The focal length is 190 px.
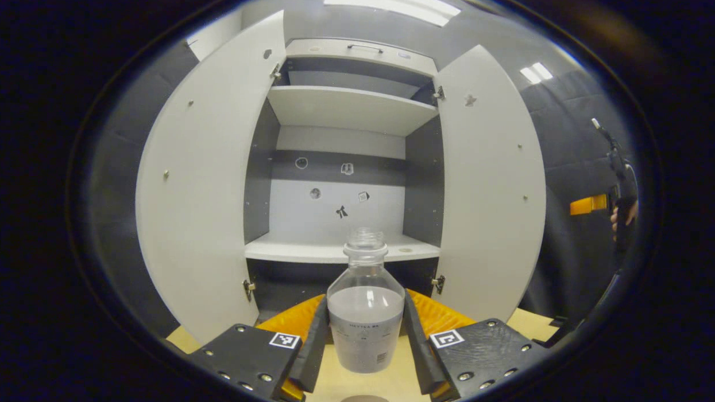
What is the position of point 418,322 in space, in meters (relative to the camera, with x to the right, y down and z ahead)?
(0.036, 0.082, 0.082)

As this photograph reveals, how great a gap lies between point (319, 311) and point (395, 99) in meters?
0.348

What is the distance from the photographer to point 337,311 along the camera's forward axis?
10.0 cm

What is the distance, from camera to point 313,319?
3.60 inches

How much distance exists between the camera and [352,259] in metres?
0.112

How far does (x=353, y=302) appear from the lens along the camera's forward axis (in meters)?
0.100

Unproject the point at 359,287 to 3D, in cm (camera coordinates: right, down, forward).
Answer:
(0.1, 6.3, 10.6)

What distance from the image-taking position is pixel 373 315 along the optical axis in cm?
9.3

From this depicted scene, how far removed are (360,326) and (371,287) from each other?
0.105ft

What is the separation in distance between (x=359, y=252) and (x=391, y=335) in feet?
0.269

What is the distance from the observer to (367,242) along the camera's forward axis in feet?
0.371

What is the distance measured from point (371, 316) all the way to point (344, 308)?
0.71 inches

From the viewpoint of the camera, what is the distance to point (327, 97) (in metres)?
0.271

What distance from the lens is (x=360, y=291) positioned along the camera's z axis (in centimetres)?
10.4

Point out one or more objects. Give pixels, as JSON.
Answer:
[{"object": "dark round coaster", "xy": [364, 401]}, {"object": "clear glass bottle", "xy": [365, 322]}, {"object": "open cabinet", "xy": [336, 250]}, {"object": "wooden table", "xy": [405, 377]}]
